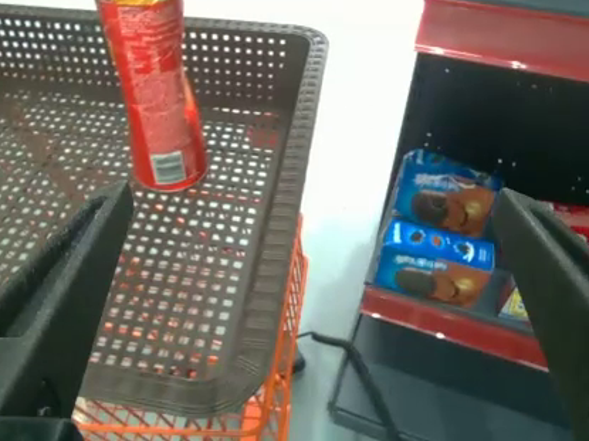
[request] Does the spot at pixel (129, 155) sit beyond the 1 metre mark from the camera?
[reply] Nope.
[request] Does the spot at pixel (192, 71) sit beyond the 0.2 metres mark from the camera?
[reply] Yep.
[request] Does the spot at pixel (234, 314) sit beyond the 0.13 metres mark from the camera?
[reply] Yep.
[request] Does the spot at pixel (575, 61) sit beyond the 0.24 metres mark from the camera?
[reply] Yep.
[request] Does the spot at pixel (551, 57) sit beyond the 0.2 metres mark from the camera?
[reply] Yep.
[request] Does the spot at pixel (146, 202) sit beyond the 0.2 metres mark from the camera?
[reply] Yep.
